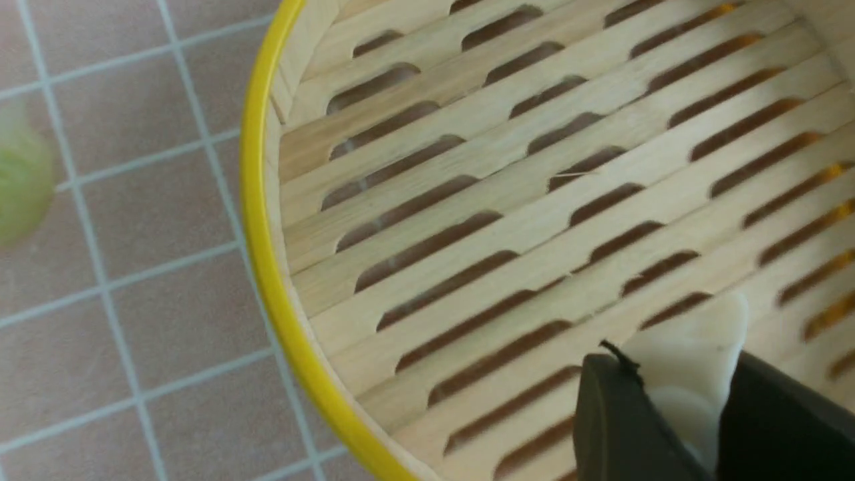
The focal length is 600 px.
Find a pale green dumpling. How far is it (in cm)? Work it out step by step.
Location: (25, 149)
Edge pixels: (27, 117), (27, 234)
Size in the image = 234 − 117 = 117 px
True size ≈ 4.2 cm
Depth = focal length × true size ÷ size in the image = 600 × 4.2 ÷ 117 = 21.5 cm
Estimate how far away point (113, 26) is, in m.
0.218
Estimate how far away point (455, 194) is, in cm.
19.5
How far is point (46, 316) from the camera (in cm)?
20.2
